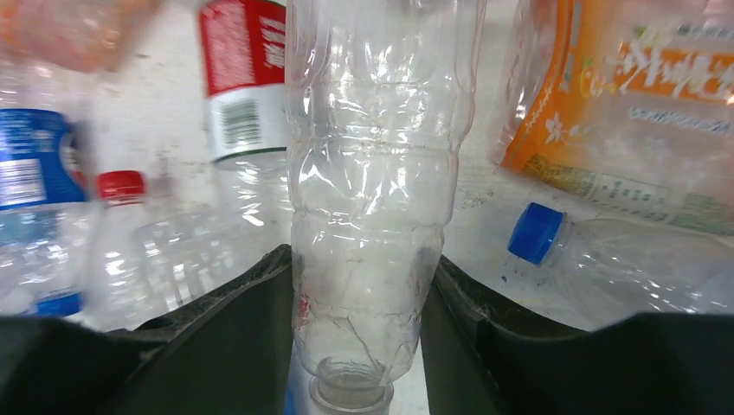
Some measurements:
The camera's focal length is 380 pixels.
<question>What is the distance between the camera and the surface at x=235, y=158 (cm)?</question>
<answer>21.1 cm</answer>
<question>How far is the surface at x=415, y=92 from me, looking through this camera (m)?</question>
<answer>0.113 m</answer>
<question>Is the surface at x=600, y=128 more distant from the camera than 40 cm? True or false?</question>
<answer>false</answer>
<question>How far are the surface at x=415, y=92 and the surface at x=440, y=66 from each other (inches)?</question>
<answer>0.4 in</answer>
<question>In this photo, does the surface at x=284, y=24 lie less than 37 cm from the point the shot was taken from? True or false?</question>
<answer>true</answer>
